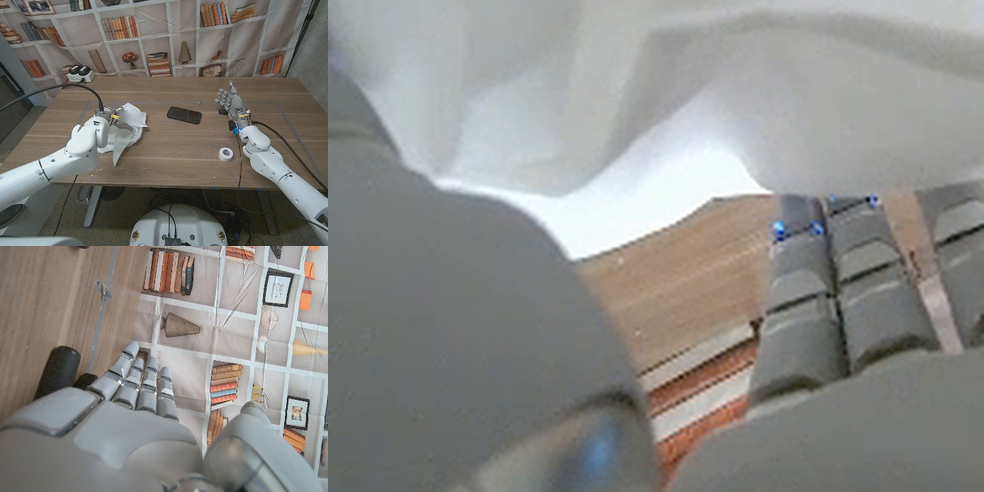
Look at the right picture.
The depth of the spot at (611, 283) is 0.413 m.
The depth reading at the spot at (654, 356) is 0.585 m.
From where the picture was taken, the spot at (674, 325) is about 0.537 m away.
